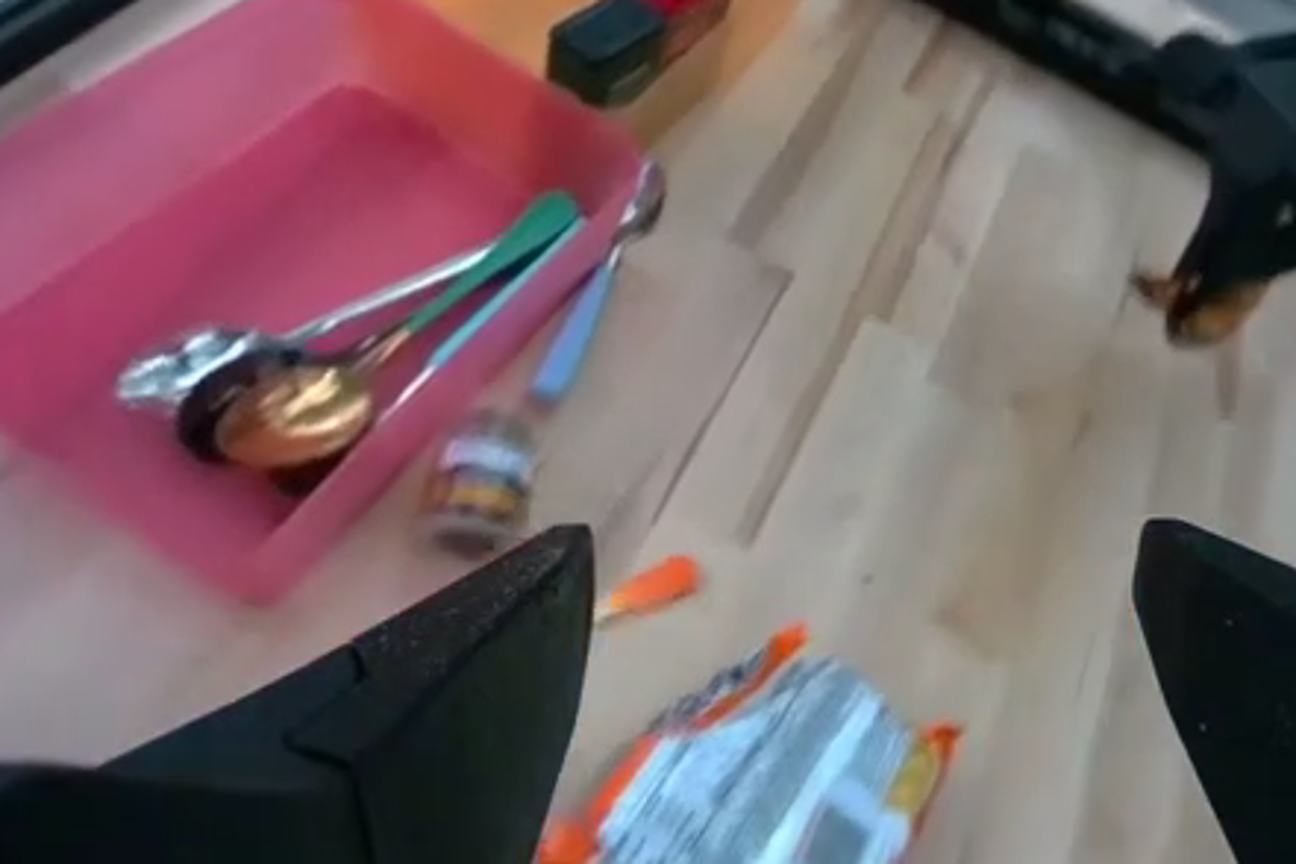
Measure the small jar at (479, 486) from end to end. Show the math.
Physical size ≈ 5.7 cm
Edge pixels: (464, 553), (496, 413)
Apparent size = √((496 − 464)² + (553 − 413)²) = 144 px
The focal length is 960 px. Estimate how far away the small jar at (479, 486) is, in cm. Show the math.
Distance from the camera = focal length × physical size / apparent size = 960 × 5.7 / 144 = 38.0 cm
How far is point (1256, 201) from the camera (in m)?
0.440
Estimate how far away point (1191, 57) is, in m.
0.456
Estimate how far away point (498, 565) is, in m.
0.093
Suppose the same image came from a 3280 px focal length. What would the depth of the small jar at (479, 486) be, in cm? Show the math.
Distance from the camera = focal length × physical size / apparent size = 3280 × 5.7 / 144 = 129.8 cm
